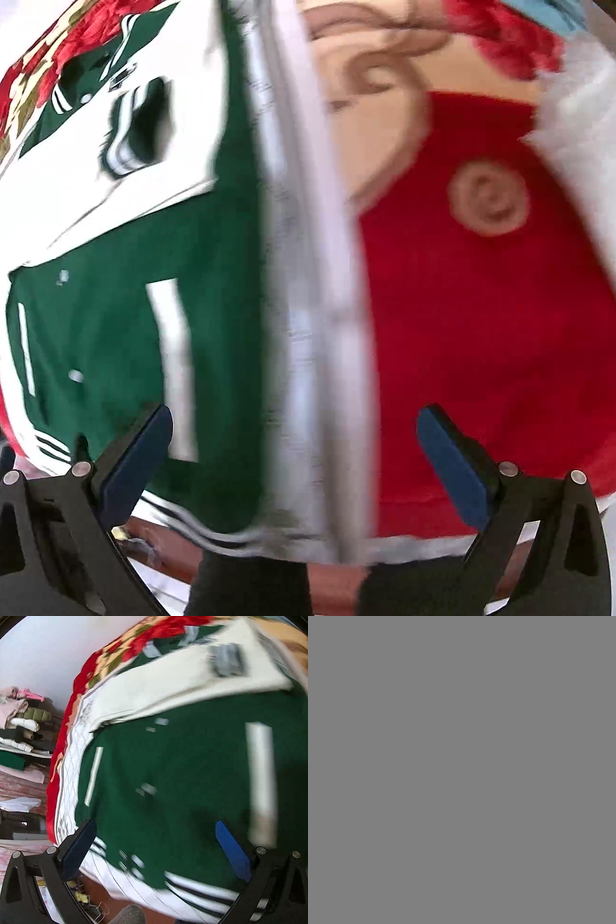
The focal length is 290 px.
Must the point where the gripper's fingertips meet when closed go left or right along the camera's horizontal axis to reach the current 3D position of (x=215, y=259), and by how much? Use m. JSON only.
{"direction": "left", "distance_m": 0.063}

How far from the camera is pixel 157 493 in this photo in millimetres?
264

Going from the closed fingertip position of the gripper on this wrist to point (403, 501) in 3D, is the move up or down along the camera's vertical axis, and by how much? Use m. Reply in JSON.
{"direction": "down", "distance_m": 0.124}

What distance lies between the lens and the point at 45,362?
322 mm

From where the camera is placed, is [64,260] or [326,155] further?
[64,260]

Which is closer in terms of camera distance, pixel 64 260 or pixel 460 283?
pixel 460 283

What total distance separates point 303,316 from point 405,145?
140 millimetres

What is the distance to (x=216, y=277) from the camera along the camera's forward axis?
0.687 ft

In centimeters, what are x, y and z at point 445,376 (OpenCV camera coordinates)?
(9.5, 4.6, 18.1)

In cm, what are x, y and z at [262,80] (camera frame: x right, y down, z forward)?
(-3.2, -17.8, 17.5)

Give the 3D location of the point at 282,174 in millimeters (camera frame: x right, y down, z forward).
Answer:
(-16, -90, 182)

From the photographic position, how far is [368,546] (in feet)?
0.728

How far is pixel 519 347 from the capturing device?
0.164m

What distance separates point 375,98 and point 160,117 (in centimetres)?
19.2

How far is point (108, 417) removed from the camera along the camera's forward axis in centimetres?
27.9

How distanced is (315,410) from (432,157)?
200mm

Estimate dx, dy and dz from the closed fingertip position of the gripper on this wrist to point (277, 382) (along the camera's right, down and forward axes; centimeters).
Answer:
(-1.6, 1.4, 8.3)

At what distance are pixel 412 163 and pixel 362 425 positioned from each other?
18.6 cm

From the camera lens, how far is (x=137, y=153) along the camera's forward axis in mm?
205

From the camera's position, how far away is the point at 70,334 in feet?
0.964

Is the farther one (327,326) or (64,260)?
(64,260)

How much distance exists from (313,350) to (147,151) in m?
0.225

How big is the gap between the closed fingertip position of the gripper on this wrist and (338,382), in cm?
7.7

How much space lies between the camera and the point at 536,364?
16.0 cm

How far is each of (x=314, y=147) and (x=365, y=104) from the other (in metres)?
0.059
